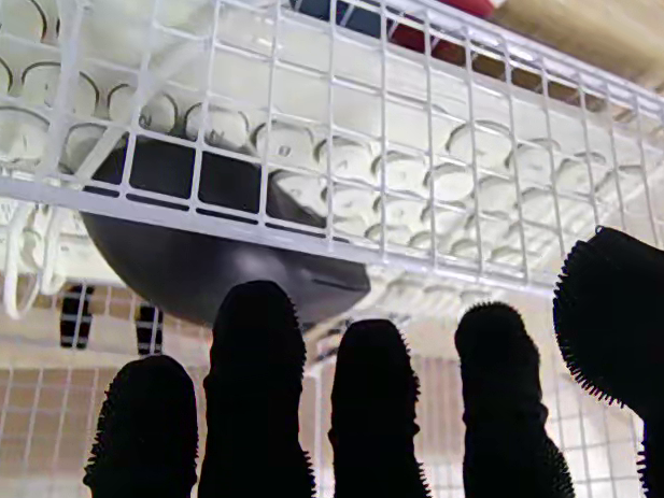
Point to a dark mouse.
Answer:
(193, 276)

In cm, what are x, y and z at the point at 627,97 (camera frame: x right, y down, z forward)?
(10.2, -5.2, 19.4)

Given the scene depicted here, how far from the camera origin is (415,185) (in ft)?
0.647

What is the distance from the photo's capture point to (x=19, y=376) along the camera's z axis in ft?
1.607

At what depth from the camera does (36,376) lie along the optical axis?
494 millimetres

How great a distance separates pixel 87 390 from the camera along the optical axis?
0.501 m

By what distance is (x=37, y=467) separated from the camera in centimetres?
45.8

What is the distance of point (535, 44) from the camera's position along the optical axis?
0.183 m

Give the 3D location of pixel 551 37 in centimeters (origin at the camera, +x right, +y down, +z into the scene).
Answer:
(7.5, -7.1, 19.6)

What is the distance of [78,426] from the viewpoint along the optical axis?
19.04 inches

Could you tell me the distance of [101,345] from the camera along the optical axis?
0.508 m
